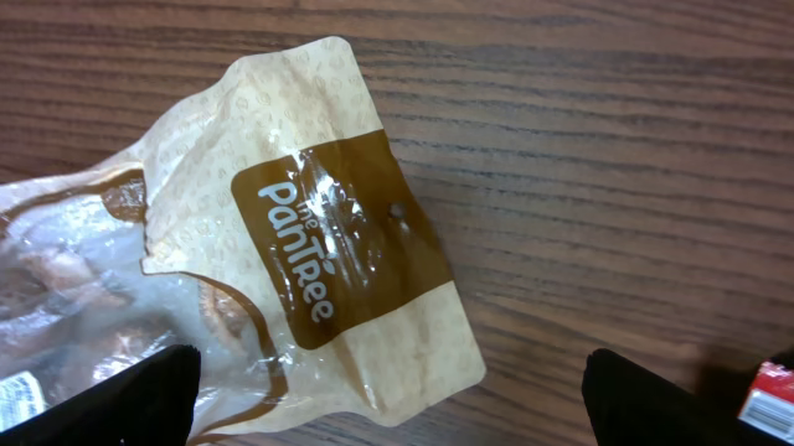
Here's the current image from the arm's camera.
In this picture, the crinkled plastic bag at pixel 238,243 is positioned, with respect to the white barcode sticker at pixel 20,389, to the right.
Along the image's vertical axis, the crinkled plastic bag at pixel 238,243 is displaced from the white barcode sticker at pixel 20,389 in this direction: up.
